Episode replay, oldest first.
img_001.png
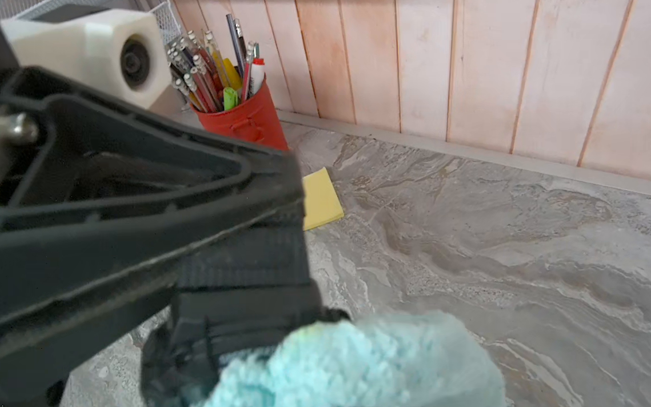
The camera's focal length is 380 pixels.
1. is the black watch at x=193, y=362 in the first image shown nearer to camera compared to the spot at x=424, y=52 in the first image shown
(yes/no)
Yes.
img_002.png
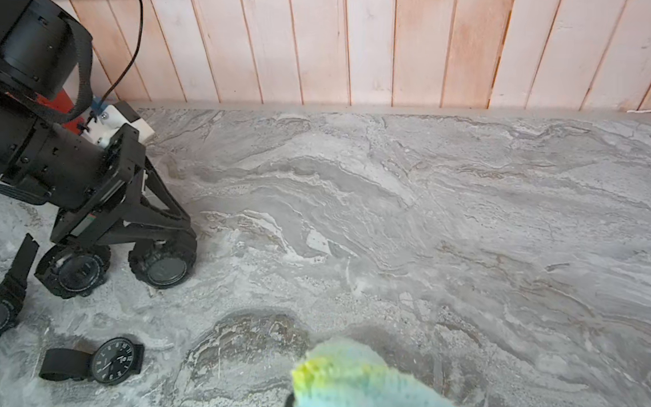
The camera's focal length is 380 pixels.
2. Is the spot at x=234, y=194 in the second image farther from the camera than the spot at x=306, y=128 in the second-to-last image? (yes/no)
No.
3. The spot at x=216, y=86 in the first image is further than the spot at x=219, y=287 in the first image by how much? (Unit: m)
0.338 m.
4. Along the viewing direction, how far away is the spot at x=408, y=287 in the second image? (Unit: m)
0.385 m.
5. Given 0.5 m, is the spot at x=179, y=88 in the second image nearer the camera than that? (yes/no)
No.
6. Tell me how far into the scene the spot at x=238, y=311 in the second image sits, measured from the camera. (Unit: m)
0.389 m.
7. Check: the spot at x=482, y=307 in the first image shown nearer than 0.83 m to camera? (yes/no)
Yes.
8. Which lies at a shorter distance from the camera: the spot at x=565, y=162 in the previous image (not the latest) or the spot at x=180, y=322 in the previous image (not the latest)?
The spot at x=180, y=322 in the previous image (not the latest).
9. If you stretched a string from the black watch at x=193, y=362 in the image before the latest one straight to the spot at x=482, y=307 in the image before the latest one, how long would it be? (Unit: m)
0.308 m.
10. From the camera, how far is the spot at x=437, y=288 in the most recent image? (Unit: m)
0.382 m.
